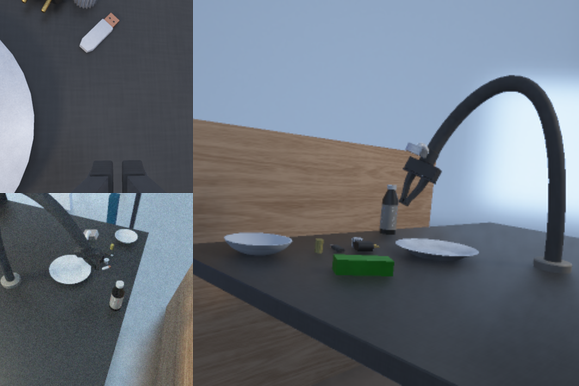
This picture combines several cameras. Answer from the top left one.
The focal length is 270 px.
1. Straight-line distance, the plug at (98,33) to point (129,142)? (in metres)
0.111 metres.
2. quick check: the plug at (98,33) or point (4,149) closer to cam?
Point (4,149).
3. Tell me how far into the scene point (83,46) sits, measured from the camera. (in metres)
0.259 metres.
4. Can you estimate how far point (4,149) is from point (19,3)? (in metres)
0.139 metres.
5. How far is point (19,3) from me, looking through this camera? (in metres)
0.263 metres.
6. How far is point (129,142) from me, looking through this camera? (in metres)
0.255 metres.
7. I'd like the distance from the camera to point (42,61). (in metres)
0.256 metres.
